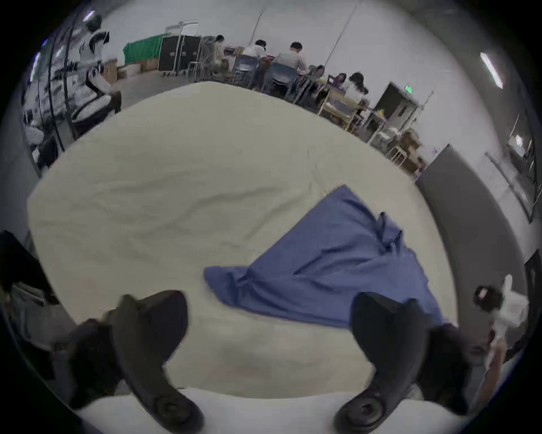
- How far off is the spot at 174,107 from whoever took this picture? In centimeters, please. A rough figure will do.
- about 53 cm
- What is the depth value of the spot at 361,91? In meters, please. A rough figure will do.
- about 1.77 m
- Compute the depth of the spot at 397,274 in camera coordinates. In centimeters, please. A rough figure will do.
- about 36 cm
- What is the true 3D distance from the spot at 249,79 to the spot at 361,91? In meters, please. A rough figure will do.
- about 2.19 m
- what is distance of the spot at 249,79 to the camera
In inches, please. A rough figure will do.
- about 98 in
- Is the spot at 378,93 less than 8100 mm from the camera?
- yes
